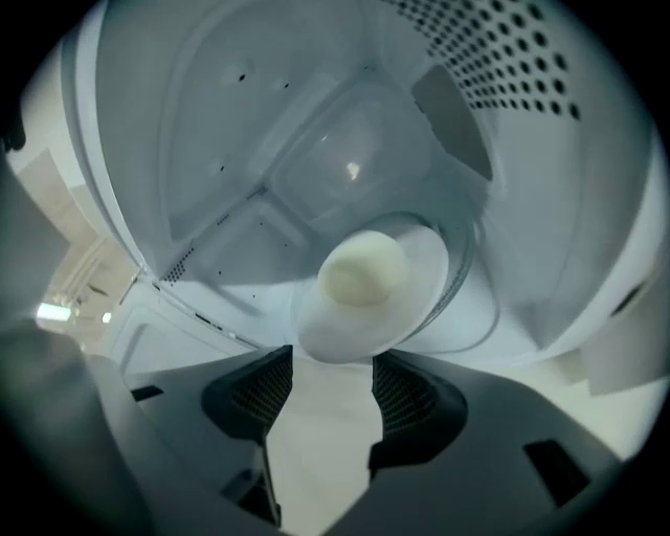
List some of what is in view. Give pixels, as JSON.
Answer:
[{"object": "food", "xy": [361, 269]}]

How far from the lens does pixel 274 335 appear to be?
0.22 meters

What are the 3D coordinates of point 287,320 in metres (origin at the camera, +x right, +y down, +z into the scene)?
(-0.075, 0.085, 0.242)

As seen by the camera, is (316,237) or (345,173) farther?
(316,237)

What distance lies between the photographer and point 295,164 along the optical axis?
249 mm

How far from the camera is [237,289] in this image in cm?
21.3

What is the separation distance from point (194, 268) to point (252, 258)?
97 millimetres

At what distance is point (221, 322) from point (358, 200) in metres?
0.29

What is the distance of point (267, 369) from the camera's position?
0.204ft

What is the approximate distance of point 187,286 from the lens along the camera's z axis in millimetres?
156

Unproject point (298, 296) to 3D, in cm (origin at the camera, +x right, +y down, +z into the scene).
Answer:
(-5.9, 4.8, 25.9)

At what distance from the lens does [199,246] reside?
0.18 m

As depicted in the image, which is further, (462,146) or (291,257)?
(291,257)

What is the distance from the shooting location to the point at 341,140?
0.676 ft

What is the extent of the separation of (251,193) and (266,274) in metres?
0.15

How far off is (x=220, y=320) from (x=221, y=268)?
75 millimetres

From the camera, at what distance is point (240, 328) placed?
19.4 centimetres

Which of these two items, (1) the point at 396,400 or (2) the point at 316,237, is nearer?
(1) the point at 396,400
